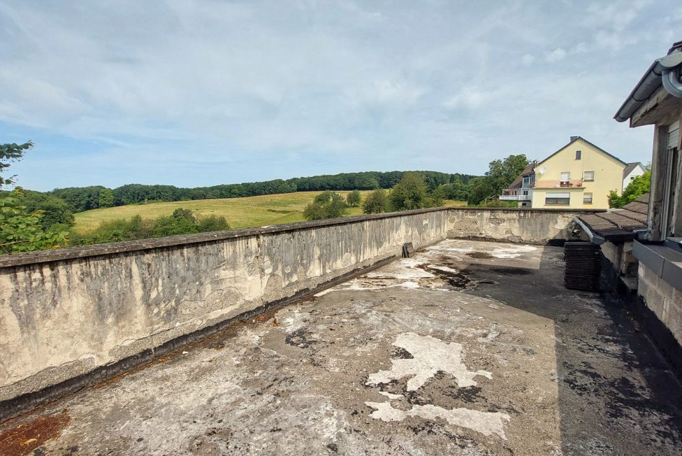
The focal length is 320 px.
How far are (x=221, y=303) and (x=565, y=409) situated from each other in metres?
3.65

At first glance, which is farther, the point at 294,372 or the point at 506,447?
the point at 294,372

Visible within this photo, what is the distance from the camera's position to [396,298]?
209 inches

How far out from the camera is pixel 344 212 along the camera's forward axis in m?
60.3

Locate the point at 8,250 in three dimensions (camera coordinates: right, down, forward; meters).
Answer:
(-3.84, 0.25, 3.70)

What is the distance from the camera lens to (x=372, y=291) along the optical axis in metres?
5.70

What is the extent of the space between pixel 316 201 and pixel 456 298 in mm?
55451

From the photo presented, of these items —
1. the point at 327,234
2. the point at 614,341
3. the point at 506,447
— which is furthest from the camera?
the point at 327,234

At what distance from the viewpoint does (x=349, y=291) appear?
577 cm

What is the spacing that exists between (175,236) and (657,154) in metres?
6.12

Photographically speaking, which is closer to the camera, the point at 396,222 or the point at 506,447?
the point at 506,447

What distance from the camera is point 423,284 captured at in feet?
20.4

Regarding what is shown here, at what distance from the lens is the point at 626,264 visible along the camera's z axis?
16.0 ft

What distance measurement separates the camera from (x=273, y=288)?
4.82 metres

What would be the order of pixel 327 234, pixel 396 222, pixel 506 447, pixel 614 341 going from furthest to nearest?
pixel 396 222 > pixel 327 234 > pixel 614 341 > pixel 506 447

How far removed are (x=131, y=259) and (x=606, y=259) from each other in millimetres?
8069

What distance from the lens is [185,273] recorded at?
3.66 m

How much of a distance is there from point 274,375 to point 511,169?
71.2 meters

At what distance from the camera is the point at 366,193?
254 ft

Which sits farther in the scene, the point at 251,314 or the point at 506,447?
the point at 251,314

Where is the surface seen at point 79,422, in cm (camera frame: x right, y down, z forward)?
(-196, 146, 240)

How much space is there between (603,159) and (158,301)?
42833 mm

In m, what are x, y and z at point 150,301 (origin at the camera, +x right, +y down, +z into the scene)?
(-1.99, 0.76, 3.34)
